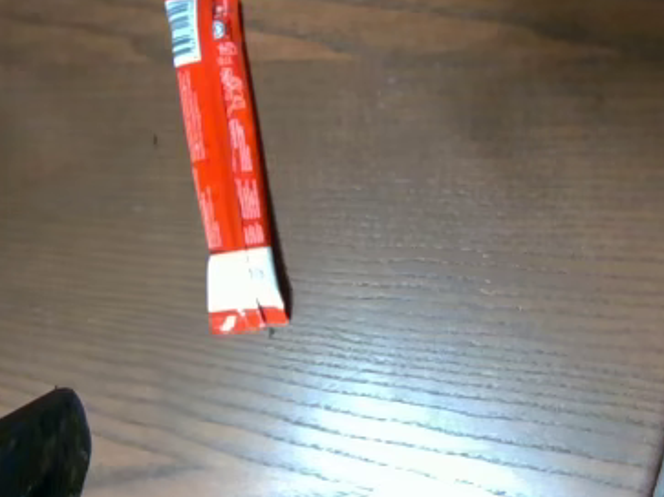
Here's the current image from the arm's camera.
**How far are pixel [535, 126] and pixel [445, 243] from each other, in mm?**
57 mm

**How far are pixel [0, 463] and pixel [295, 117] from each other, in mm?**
194 mm

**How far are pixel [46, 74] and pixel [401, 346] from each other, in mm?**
212 mm

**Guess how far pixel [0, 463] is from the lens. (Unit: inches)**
3.0 in

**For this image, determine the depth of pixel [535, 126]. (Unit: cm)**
22.0 cm

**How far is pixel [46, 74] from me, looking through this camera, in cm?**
29.1 cm

